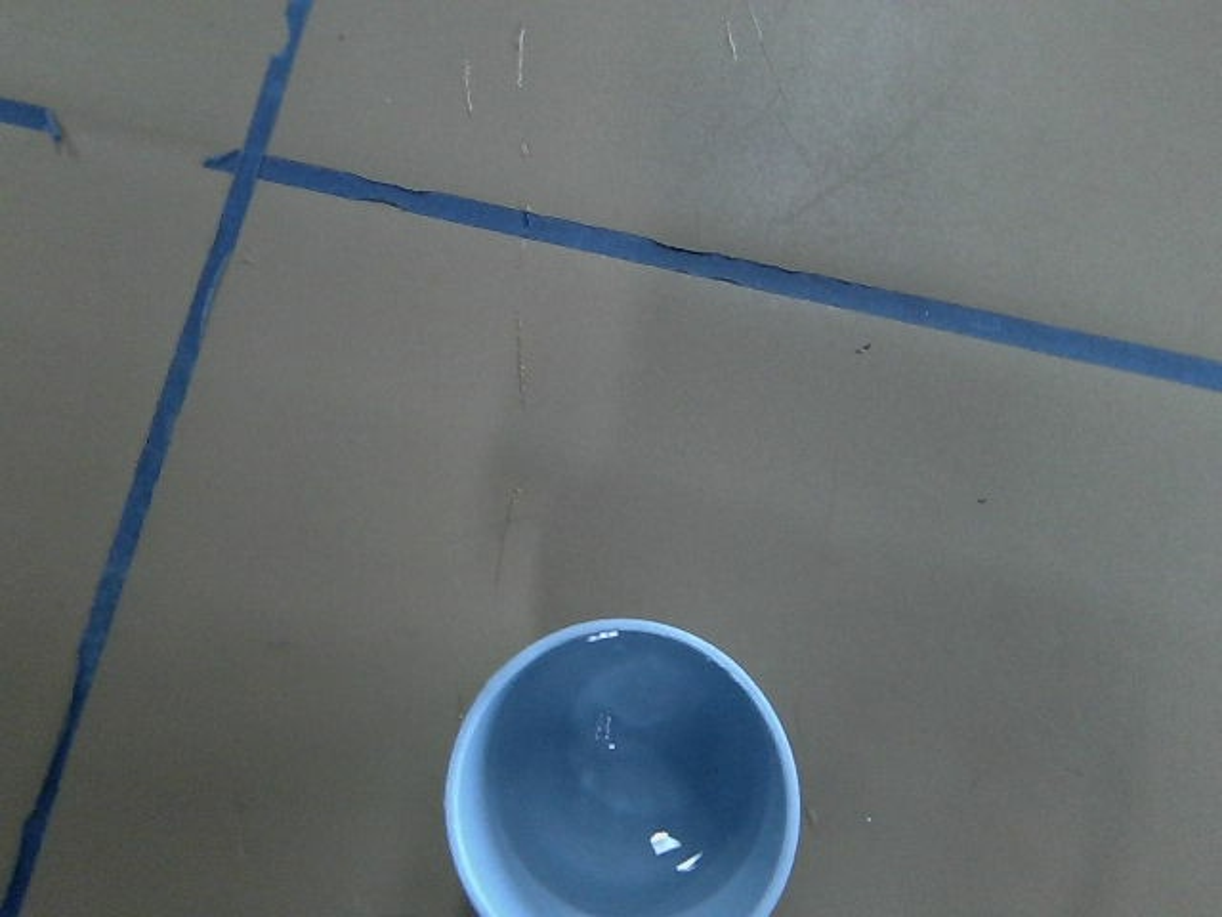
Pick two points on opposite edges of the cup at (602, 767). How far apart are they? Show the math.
Actual size ≈ 7.7 cm
Opposite edges: (449, 767), (795, 767)
Apparent size = 795 − 449 = 346 px
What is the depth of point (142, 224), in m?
0.339
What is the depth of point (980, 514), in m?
0.297
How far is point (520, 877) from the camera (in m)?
0.218
